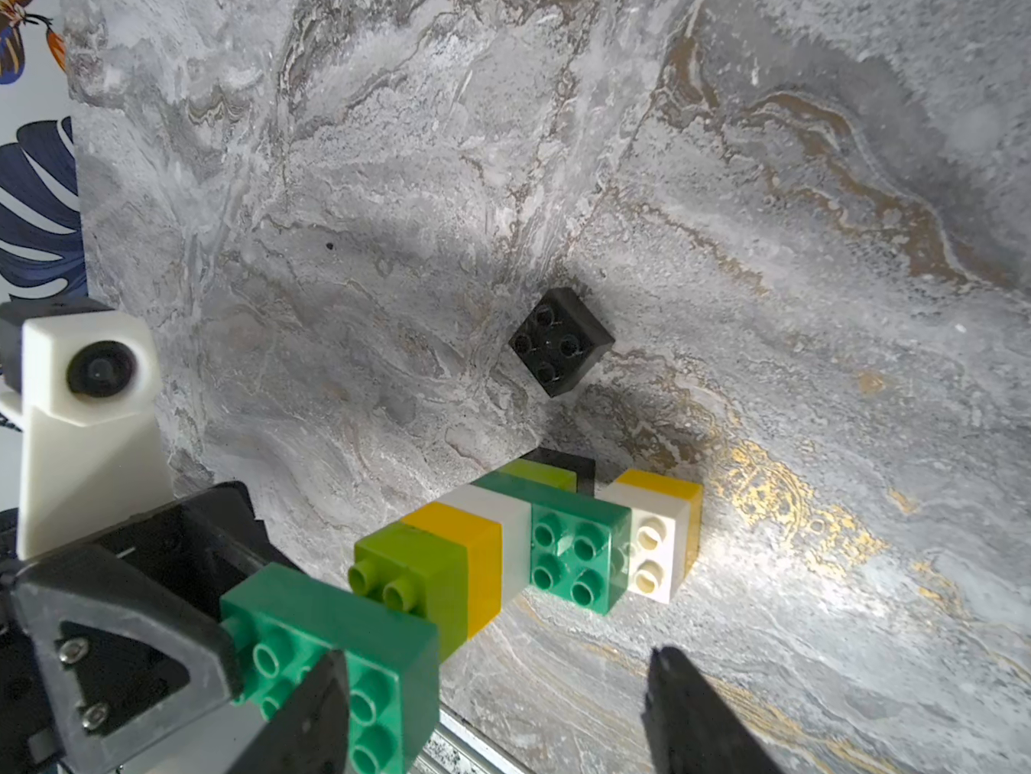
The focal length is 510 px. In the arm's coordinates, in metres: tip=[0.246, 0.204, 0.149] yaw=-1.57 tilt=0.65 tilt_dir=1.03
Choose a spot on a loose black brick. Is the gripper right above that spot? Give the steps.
Loose black brick: pixel (560, 352)
Where the gripper would land: (689, 482)
Gap right in the picture ≈ -0.052 m
Gap up in the picture ≈ 0.046 m
Picture right, in the arm's axes = (cos(yaw), sin(yaw)) = (cos(-1.57), sin(-1.57)) = (0.001, -1.000)
Picture up, in the arm's axes = (-sin(yaw), cos(yaw)) = (1.000, 0.001)
Move = gap right · picture right + gap up · picture up = -0.052 · (0.001, -1.000) + 0.046 · (1.000, 0.001) = (0.046, 0.052) m
Target = tip + move = (0.246, 0.204) + (0.046, 0.052) = (0.292, 0.256) m
Length of the move = √(0.046² + 0.052²) = 0.069 m
Lined up (within 0.02 m)? 0.069 ≥ 0.02, so no
